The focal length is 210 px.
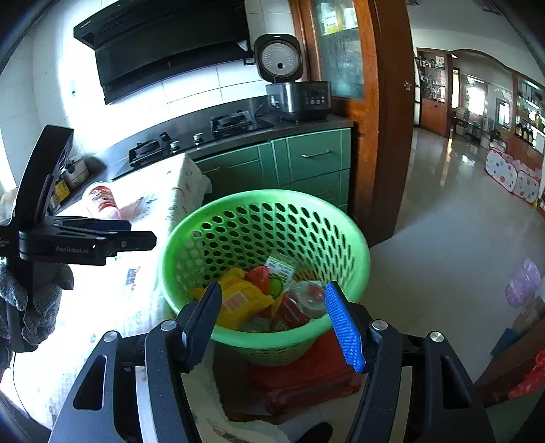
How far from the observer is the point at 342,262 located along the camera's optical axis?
29.8cm

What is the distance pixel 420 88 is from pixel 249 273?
18.277ft

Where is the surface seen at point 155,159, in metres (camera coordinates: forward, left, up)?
(0.755, 0.493, 0.308)

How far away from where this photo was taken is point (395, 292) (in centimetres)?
96.3

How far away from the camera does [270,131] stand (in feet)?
2.525

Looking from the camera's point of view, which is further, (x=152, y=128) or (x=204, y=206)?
(x=152, y=128)

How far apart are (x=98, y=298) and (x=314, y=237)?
362mm

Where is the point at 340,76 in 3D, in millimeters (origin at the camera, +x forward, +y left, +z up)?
(873, -380, 856)

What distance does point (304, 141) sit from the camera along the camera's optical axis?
828 millimetres

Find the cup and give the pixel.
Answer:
[102, 201]

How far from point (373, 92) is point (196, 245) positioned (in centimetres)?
89.0

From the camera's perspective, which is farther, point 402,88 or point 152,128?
point 152,128

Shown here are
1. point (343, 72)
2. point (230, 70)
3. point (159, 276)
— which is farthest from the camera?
point (230, 70)

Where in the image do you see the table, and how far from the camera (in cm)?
(112,307), 19.3 cm

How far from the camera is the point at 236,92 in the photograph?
3.472ft

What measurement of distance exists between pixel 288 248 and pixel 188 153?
22.72 inches

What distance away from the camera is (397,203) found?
3.530 feet

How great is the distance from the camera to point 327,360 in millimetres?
340

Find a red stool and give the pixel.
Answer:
[307,378]

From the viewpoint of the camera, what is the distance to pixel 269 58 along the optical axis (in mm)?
818
